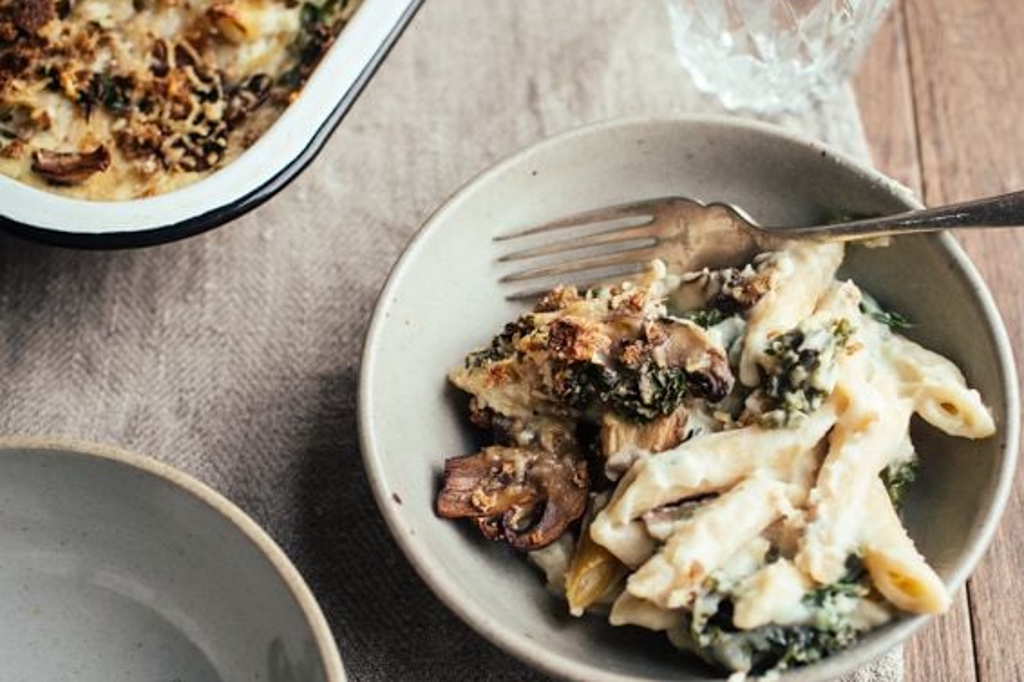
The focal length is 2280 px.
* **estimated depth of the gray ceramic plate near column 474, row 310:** 0.619 m.
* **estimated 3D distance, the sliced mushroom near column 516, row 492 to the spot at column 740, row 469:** 0.058 m.
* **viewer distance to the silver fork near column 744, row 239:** 0.611 m.
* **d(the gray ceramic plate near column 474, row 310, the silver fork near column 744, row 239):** 0.076 m.
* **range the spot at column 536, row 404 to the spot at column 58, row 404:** 0.147 m.
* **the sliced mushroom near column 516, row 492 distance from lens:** 0.578 m.
